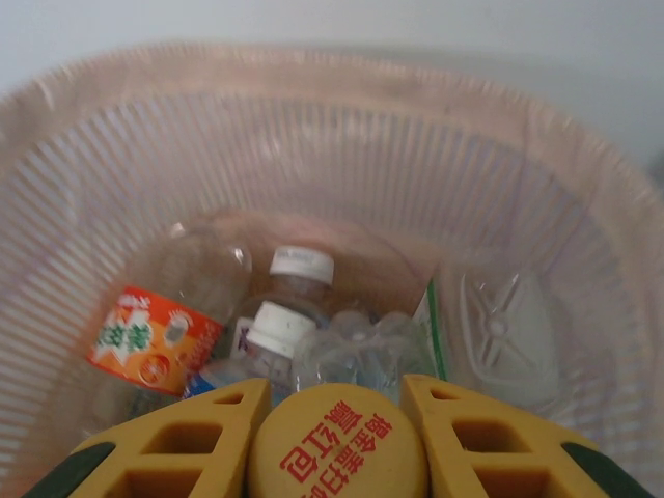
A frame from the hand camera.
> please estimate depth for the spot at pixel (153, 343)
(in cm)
19.7 cm
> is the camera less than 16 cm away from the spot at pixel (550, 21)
no
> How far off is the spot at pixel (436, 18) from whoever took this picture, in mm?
304 mm
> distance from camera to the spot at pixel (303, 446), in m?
0.065 m
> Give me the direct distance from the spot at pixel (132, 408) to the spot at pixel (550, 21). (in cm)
37.8 cm
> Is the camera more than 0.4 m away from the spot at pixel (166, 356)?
no
